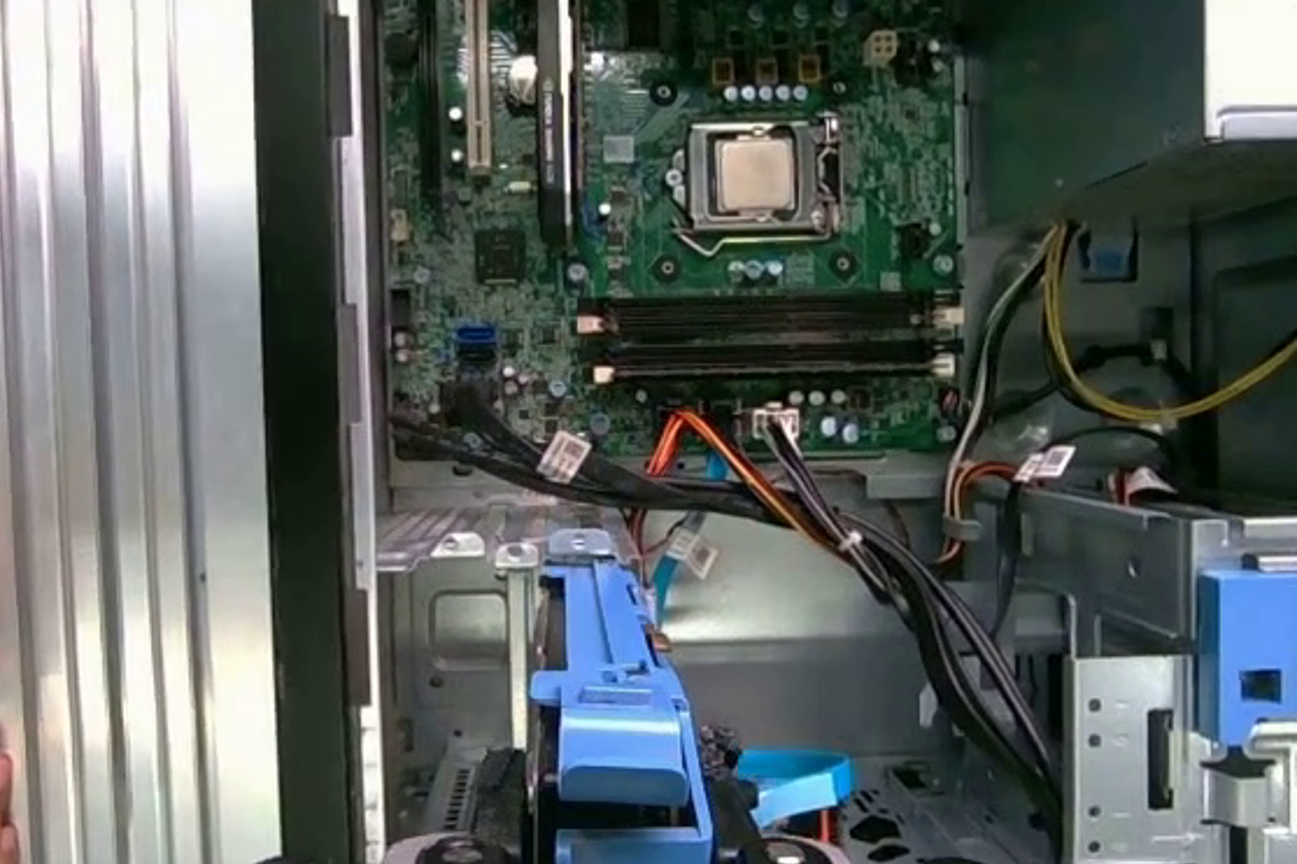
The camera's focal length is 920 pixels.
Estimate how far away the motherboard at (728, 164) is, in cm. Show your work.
Actual span ≈ 24.2 cm
Endpoints: (384, 168), (952, 162)
Span in pixels = sqrt((952 - 384)^2 + (168 - 162)^2) = 568 px
Distance = focal length * actual span / span in pixels = 920 * 24.2 / 568 = 39.2 cm
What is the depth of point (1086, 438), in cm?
39.4
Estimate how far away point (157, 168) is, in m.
0.411
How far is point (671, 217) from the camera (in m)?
0.391
